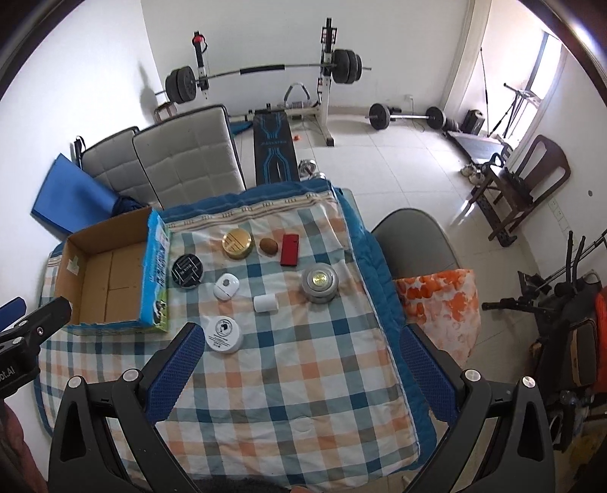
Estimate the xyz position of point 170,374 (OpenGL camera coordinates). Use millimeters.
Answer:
(-53, -48, -75)

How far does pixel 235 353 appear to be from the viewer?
40.0 centimetres

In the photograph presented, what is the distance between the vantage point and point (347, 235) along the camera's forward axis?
1.594ft

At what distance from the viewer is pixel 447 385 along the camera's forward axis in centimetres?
6.3

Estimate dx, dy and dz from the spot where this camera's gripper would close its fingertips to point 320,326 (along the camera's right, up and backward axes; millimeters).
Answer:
(36, -92, -293)

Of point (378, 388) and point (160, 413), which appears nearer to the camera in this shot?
point (160, 413)

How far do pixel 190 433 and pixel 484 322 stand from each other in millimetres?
1572

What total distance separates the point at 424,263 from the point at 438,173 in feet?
5.74

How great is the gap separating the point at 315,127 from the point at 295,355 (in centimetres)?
208.1

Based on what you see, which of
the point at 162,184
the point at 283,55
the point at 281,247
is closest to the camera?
the point at 281,247

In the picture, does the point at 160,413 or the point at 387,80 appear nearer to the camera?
the point at 160,413

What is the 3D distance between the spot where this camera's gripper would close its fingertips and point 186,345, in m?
0.07

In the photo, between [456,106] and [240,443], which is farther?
[456,106]

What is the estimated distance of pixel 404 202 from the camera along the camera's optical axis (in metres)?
1.51

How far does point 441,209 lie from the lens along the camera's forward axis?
150.3 cm

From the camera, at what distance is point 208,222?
0.53 metres

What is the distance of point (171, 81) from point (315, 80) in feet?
4.06

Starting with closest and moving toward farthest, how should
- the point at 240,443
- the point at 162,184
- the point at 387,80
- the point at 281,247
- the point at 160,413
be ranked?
the point at 160,413, the point at 240,443, the point at 281,247, the point at 162,184, the point at 387,80

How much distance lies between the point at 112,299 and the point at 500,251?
222.9 cm

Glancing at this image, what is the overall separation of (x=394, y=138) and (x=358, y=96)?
0.59 metres

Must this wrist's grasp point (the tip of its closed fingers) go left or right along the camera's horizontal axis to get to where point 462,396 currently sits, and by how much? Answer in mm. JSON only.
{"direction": "right", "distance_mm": 56}

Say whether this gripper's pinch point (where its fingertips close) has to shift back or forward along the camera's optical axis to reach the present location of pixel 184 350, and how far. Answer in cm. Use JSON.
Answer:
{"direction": "back", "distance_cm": 3.9}

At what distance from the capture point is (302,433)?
324 millimetres

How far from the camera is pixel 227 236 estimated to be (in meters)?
0.49

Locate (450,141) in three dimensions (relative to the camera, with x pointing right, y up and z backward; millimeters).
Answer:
(1675, 1295, -1982)

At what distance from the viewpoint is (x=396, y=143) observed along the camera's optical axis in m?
1.87

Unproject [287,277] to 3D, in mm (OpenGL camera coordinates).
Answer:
(-26, -40, -471)
